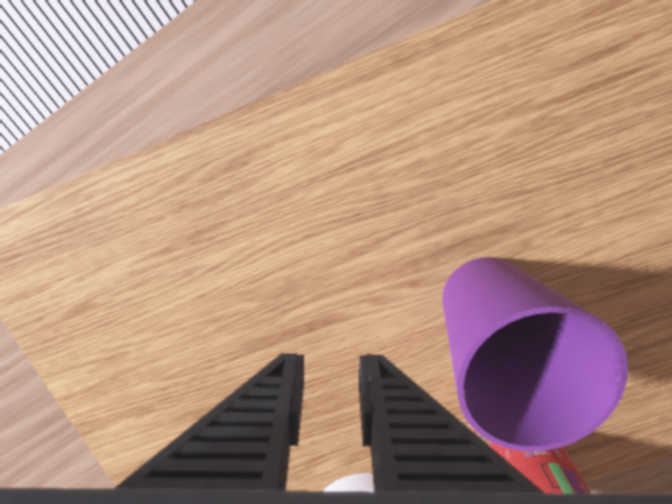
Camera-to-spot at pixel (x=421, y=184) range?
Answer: 306 millimetres
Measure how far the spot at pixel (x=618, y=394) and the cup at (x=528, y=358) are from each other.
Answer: 66 millimetres
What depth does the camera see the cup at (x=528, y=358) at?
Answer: 301 millimetres
